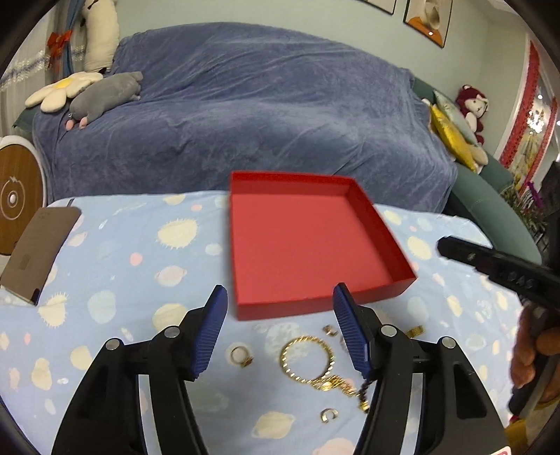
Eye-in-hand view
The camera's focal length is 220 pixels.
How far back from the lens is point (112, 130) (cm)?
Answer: Around 57.6 cm.
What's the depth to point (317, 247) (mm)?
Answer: Its depth is about 332 mm.
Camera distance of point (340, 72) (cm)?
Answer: I'd estimate 96.7 cm.
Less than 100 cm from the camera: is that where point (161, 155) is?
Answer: yep
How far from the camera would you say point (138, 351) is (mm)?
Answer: Roughly 59 mm from the viewpoint.
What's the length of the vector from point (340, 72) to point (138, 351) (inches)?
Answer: It comes to 55.1 in.
